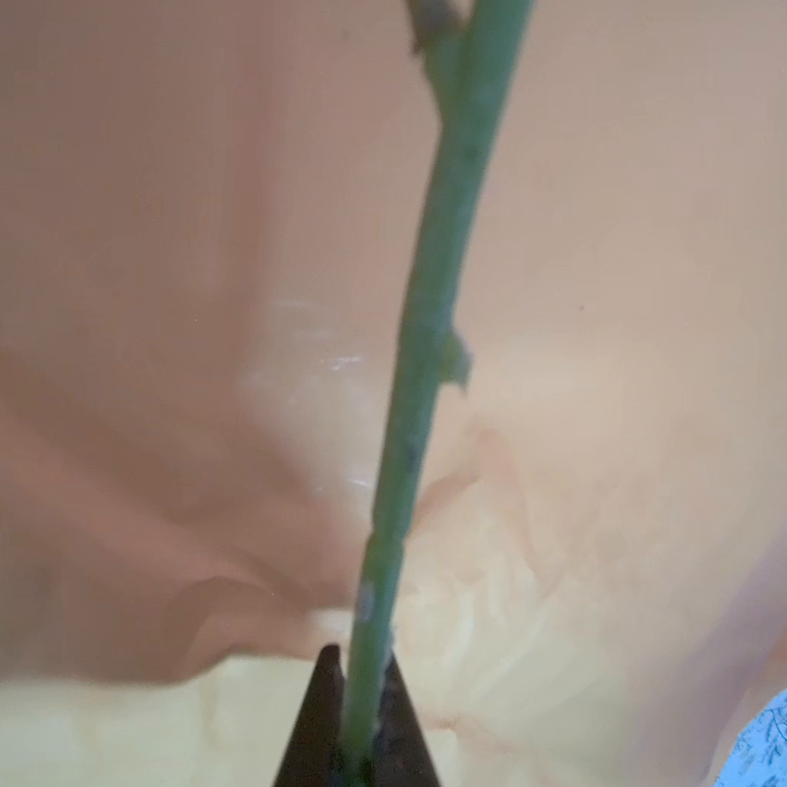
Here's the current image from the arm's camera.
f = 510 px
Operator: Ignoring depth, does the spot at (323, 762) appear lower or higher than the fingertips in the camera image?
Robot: Lower.
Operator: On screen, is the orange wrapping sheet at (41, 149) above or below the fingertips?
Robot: Above.
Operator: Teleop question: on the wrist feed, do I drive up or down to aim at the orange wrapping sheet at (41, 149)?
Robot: Up.
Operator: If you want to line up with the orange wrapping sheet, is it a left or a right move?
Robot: Left.
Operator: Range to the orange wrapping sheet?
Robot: 6.0 cm.
